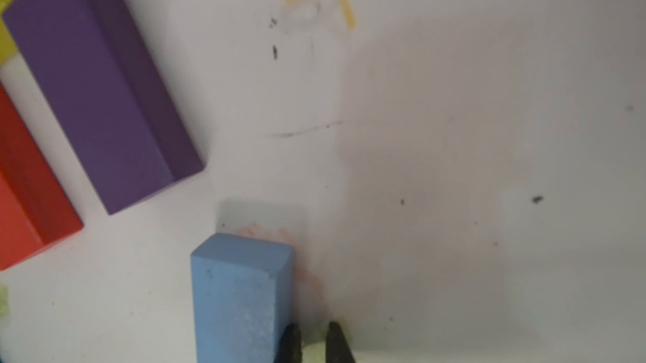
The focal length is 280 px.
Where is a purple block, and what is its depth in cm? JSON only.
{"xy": [70, 23], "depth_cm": 7.3}
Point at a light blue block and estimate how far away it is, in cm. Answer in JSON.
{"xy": [242, 269], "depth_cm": 7.9}
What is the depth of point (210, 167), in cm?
9.0
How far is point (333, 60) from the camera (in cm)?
7.5
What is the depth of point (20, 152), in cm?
9.8
